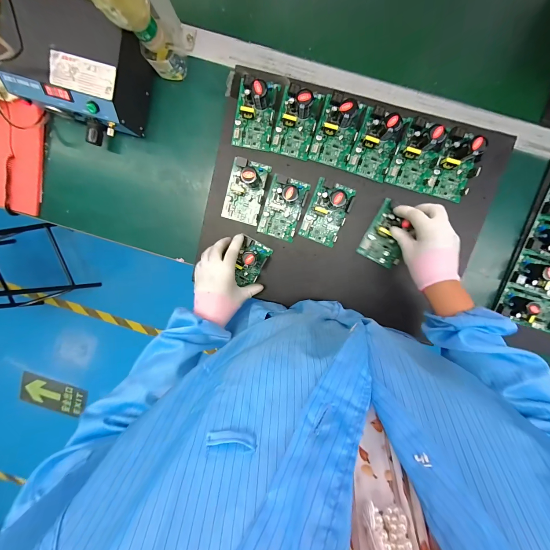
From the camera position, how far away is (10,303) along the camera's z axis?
1.231 meters

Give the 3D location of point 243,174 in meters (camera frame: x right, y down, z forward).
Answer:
(-0.053, -0.169, 0.430)

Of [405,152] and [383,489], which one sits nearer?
[383,489]

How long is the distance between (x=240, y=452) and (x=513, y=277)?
2.042 feet

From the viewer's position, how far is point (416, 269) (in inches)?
15.35

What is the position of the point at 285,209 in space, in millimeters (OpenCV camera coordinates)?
(20, -121, 471)

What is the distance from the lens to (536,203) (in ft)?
1.633

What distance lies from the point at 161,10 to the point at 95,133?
24.6 centimetres

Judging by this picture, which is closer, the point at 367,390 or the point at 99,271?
the point at 367,390

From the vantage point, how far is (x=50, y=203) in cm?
55.8

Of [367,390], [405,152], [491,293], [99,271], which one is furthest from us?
[99,271]

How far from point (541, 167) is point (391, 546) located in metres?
0.669

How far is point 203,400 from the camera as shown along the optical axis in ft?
0.681

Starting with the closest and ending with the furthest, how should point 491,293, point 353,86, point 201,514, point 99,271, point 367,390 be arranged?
1. point 201,514
2. point 367,390
3. point 353,86
4. point 491,293
5. point 99,271

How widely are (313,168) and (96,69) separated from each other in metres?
0.391

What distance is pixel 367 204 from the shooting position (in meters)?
0.477

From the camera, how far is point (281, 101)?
1.465ft

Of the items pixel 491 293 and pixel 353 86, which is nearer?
pixel 353 86

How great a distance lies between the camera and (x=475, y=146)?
0.399 meters

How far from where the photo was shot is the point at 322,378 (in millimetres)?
193

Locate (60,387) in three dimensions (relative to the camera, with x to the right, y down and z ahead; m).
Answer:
(-1.196, 0.628, 1.422)

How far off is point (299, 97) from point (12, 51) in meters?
0.422

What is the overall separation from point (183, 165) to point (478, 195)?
56.9cm
